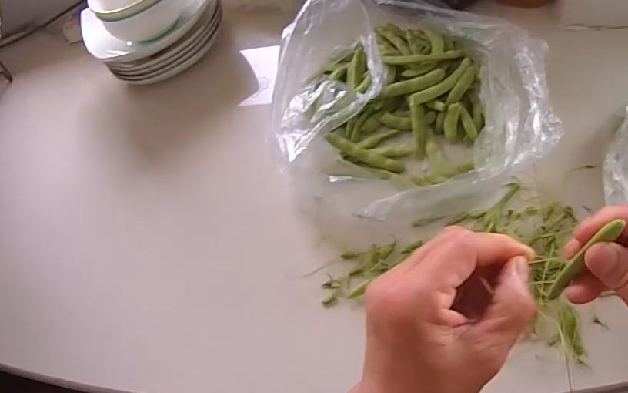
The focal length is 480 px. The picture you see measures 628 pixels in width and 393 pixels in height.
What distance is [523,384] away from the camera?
0.330 metres

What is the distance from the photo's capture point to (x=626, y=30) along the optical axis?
0.471 metres

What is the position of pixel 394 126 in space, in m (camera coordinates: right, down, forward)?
(0.078, -0.068, 0.454)

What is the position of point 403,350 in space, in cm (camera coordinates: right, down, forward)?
(3.9, 7.1, 21.0)

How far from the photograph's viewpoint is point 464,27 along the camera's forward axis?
1.393ft

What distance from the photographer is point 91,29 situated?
550mm

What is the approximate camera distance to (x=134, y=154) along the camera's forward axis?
23.29 inches

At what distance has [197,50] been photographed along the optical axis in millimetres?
556

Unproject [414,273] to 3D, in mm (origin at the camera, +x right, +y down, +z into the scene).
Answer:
(46, 36, 216)

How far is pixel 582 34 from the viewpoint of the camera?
48.7cm

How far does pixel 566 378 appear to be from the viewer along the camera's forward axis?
12.35 inches

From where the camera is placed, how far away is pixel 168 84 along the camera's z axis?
1.978ft
